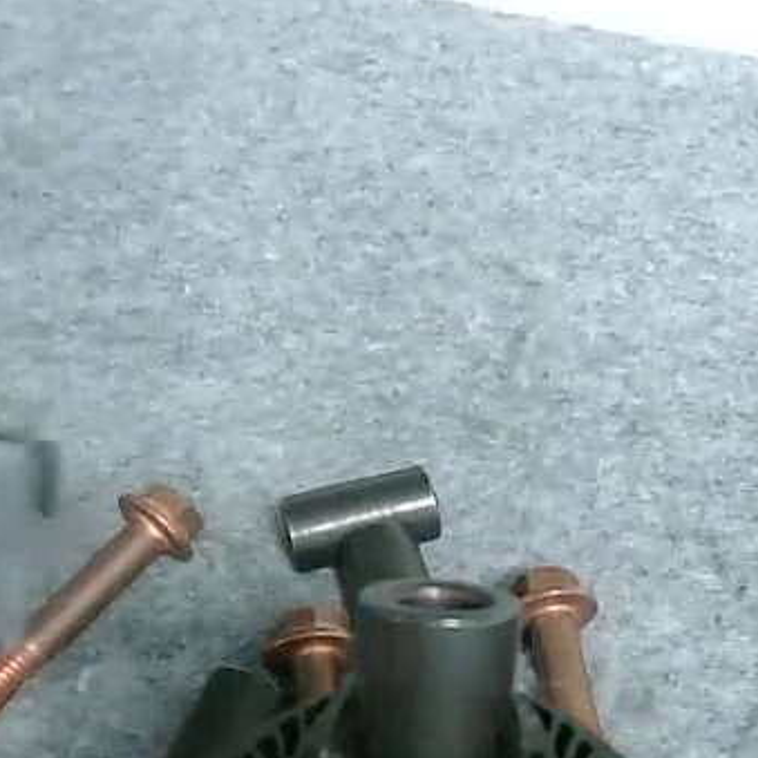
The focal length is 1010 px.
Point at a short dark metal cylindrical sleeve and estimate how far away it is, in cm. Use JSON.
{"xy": [437, 642], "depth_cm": 11.2}
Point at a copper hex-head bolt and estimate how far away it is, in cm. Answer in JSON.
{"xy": [560, 607], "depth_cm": 21.4}
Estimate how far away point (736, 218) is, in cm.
32.4
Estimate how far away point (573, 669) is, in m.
0.206
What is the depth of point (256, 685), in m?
0.187
